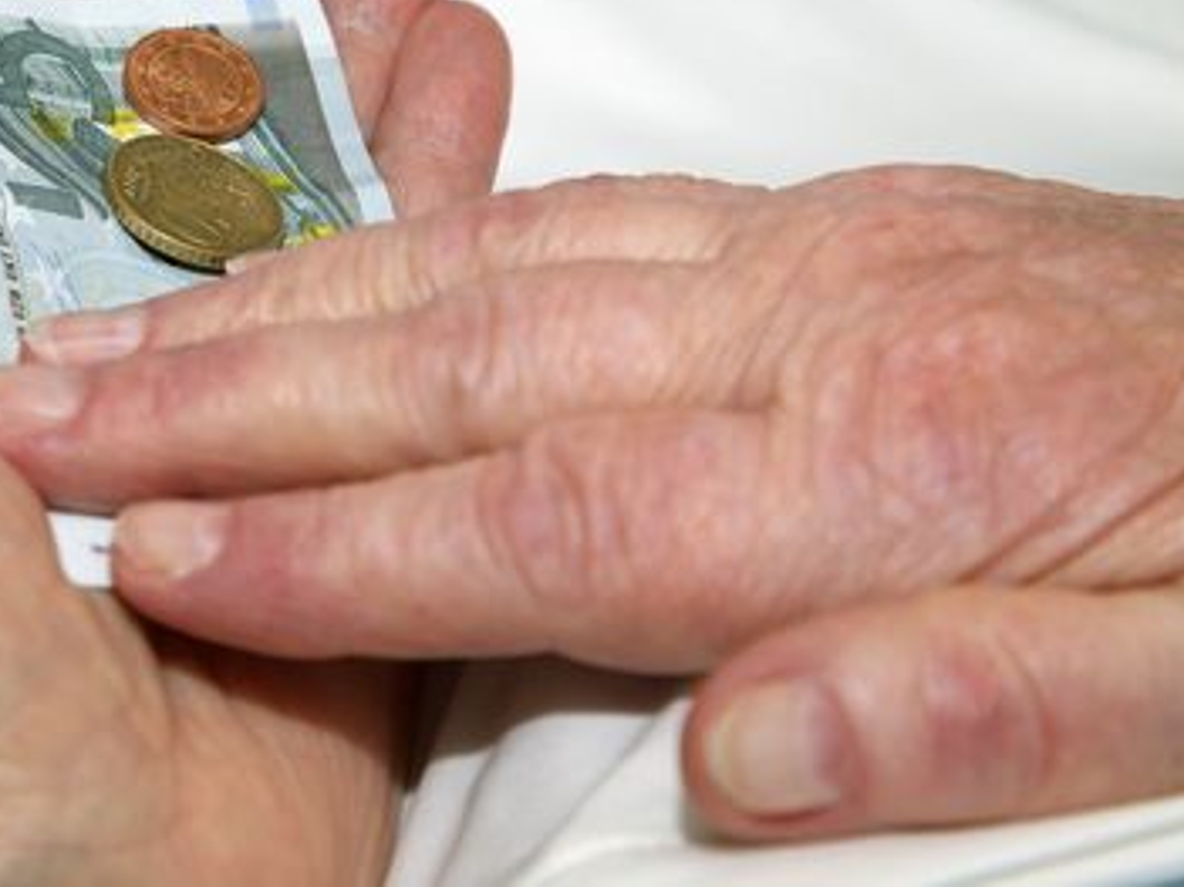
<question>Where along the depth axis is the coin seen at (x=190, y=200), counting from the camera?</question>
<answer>Looks like 38.3 centimetres.</answer>
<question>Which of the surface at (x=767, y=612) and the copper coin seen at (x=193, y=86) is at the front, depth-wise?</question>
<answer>The surface at (x=767, y=612) is closer to the camera.</answer>
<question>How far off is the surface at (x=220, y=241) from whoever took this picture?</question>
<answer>Depth: 37.7 centimetres.</answer>
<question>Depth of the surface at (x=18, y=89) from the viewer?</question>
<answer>Approximately 39.7 centimetres.</answer>
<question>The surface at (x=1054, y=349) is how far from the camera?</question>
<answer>Roughly 31.3 centimetres from the viewpoint.</answer>
